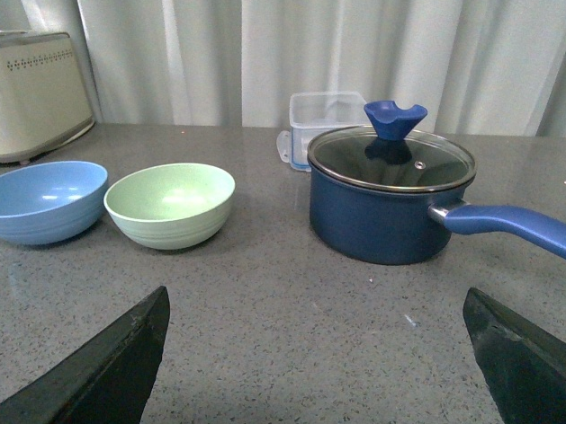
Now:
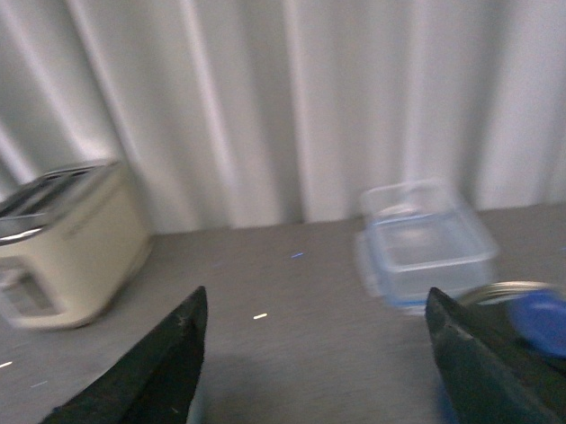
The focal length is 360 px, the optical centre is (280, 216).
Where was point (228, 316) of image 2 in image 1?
hidden
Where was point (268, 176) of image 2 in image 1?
[209, 72]
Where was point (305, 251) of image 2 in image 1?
[232, 140]
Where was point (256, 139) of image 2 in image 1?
[201, 33]
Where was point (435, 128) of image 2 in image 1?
[354, 45]
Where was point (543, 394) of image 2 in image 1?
on the gripper
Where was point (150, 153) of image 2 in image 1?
[103, 31]
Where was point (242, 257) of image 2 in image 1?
[175, 140]
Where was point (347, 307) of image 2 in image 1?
[257, 168]
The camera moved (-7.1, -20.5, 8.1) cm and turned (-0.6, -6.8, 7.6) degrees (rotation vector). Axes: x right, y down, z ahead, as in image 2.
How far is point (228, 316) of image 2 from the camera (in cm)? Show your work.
In image 1: hidden, so can't triangulate
Estimated depth ≈ 51.5 cm
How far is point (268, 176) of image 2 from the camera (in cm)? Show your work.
In image 1: (209, 72)
Lens distortion: small
Corrected for the turn = (209, 72) rotated by (0.6, 6.8, -7.6) degrees = (234, 78)
Shift in y = 78 − 176 = -98 px
Pixels from centre = 78 − 216 = -138 px
Depth = (focal length × move down − pixels from centre × move ahead) ÷ shift = (360 × (-20.5) − (-138) × 8.1) ÷ (-98) = (-7380 − (-1117.8)) ÷ (-98) = -6262.2 ÷ (-98) = 63.9 cm
